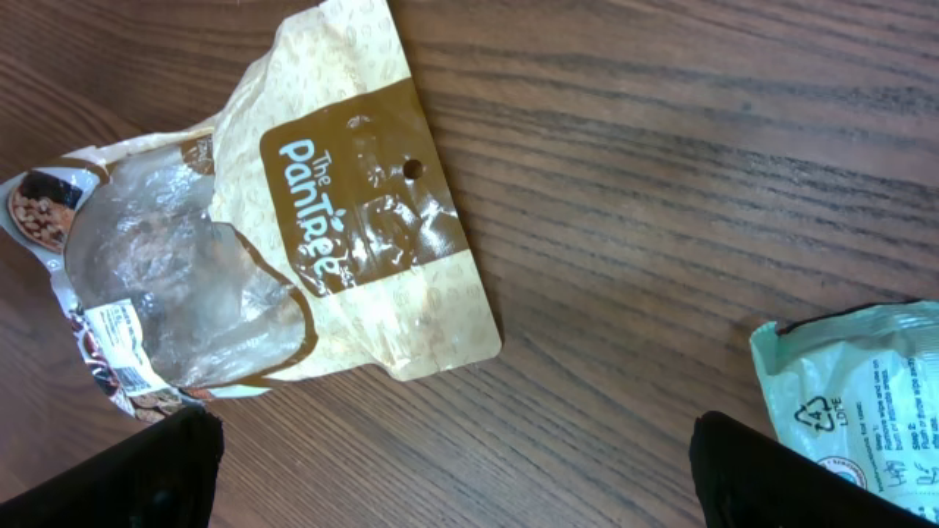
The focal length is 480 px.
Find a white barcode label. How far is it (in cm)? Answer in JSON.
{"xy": [112, 317], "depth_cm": 22.4}
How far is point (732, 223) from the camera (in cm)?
15.3
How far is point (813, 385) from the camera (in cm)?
13.1
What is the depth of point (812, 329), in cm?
14.2
